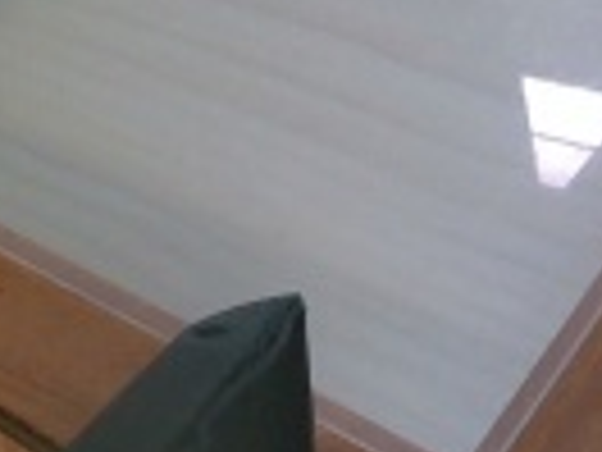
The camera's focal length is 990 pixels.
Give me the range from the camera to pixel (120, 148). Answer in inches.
9.6 in.
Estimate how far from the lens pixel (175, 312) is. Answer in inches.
8.2 in.
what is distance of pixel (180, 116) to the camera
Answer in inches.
9.5 in.
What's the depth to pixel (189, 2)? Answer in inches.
10.3 in.
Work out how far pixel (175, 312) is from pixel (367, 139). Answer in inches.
2.0 in.
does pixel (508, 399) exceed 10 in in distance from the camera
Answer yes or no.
No.
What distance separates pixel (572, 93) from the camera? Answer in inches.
7.7 in.
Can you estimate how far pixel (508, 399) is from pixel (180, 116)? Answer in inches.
4.4 in.
